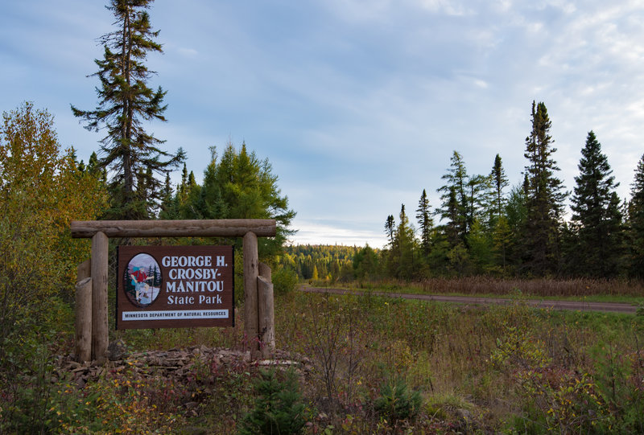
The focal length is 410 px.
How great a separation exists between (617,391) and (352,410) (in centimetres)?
298

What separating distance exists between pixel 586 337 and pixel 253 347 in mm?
7142

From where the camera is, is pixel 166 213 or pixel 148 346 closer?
pixel 148 346

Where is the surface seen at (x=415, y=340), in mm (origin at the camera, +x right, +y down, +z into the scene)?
(2190, 2876, 9617)

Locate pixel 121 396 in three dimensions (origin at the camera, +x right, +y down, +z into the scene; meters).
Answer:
(-2.37, 2.12, 4.88)

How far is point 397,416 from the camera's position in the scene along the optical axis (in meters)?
4.60

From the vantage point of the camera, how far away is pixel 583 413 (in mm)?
4480

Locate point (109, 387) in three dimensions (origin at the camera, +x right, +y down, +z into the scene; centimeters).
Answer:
(-222, 178, 430)

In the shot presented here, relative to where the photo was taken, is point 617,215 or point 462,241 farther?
point 462,241

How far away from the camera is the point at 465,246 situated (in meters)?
43.6

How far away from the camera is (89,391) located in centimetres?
482

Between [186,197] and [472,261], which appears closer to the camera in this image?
[472,261]

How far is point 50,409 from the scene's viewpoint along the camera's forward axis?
157 inches

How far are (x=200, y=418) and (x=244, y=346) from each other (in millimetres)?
1321

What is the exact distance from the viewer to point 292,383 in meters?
4.08

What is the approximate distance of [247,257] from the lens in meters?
6.91

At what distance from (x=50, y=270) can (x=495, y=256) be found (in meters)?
38.7

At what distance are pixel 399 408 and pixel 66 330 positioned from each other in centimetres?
847

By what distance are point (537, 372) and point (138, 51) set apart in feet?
80.6

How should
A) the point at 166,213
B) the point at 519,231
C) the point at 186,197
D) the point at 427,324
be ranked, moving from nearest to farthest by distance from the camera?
the point at 427,324 < the point at 166,213 < the point at 519,231 < the point at 186,197

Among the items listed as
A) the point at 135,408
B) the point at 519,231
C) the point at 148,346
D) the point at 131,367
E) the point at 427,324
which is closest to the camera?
the point at 135,408

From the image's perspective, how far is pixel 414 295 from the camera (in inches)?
827

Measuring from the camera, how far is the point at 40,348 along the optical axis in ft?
14.8
